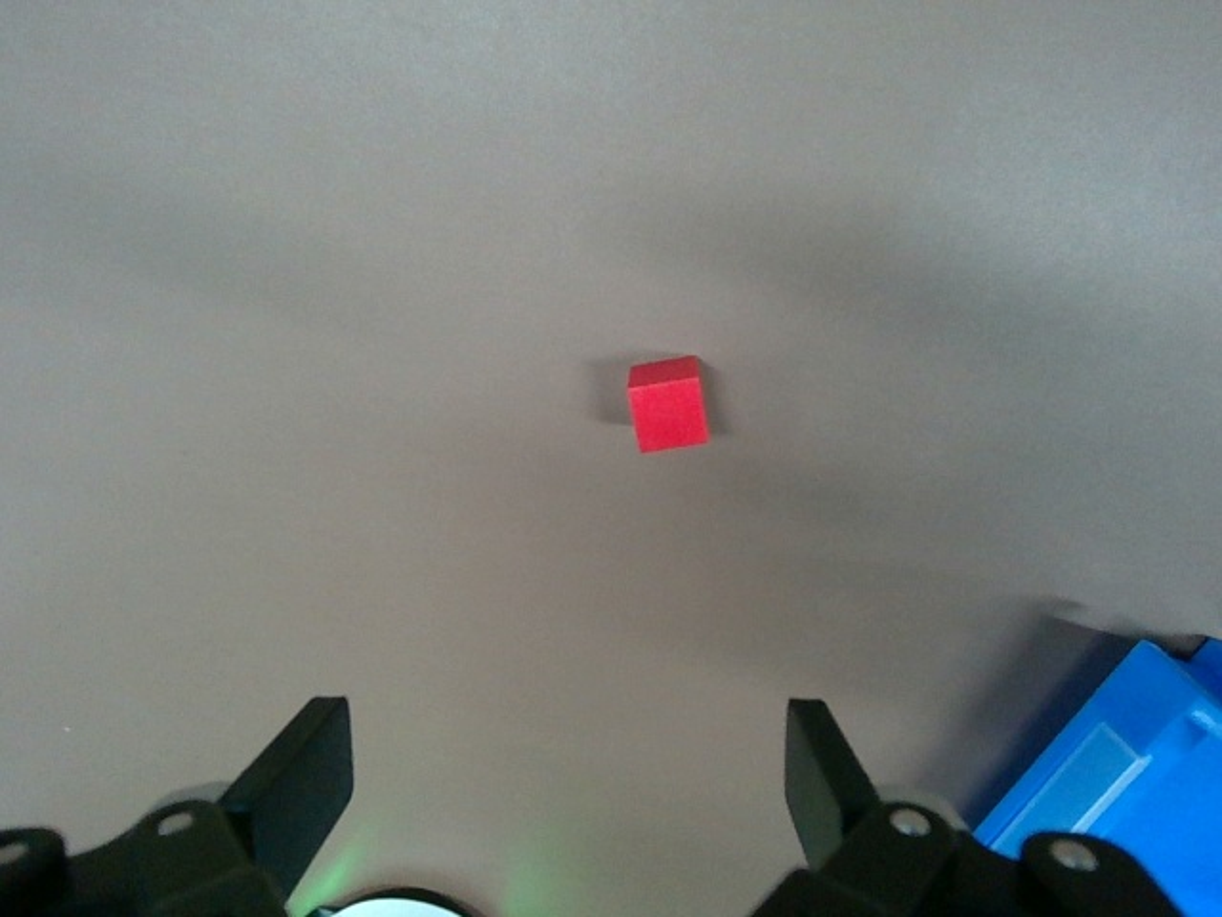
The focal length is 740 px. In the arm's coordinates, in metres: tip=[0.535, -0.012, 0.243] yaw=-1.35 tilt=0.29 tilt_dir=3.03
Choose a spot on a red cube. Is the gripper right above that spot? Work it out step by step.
Red cube: at (663, 390)
Going straight down, the gripper lands at: (634, 443)
Offset right in the image ≈ 0.014 m
Offset up in the image ≈ 0.027 m
Image right, in the arm's axes = (cos(yaw), sin(yaw)) = (cos(-1.35), sin(-1.35)) = (0.219, -0.976)
Image up, in the arm's axes = (-sin(yaw), cos(yaw)) = (0.976, 0.219)
Move = offset right * image right + offset up * image up = 0.014 * (0.219, -0.976) + 0.027 * (0.976, 0.219) = (0.029, -0.008) m
Goal = tip + move = (0.535, -0.012) + (0.029, -0.008) = (0.564, -0.020) m
Length of the move = sqrt(0.029^2 + (-0.008)^2) = 0.030 m
Lined up (within 0.02 m)? 0.030 >= 0.02, so no
